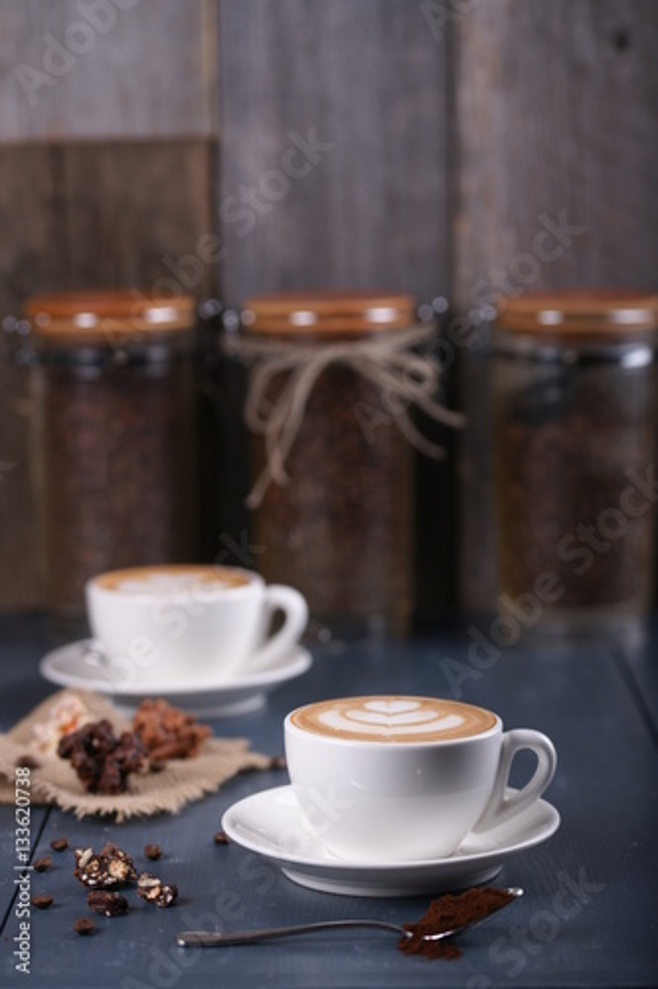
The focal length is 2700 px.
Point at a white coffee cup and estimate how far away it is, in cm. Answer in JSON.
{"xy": [406, 774], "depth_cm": 120.9}
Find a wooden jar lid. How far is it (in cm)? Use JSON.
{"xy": [329, 313], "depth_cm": 169.4}
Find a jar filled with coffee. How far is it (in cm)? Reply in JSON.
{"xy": [336, 451], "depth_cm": 170.0}
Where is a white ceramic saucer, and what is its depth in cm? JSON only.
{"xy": [340, 877], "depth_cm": 122.0}
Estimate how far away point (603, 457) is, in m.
1.697
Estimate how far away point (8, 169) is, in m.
1.806
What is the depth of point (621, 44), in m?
1.781
